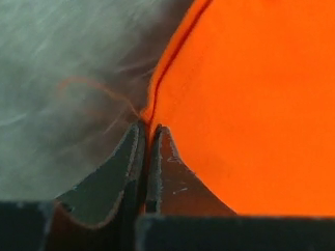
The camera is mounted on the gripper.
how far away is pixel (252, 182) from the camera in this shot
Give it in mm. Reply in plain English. Maybe 251 millimetres.
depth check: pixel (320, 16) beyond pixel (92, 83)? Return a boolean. True
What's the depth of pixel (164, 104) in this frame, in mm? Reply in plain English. It's about 208 millimetres away.
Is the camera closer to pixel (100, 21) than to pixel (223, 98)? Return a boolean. True
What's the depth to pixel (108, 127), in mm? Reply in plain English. Depth: 216 millimetres.
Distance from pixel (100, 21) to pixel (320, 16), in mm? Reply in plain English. About 133 millimetres apart.
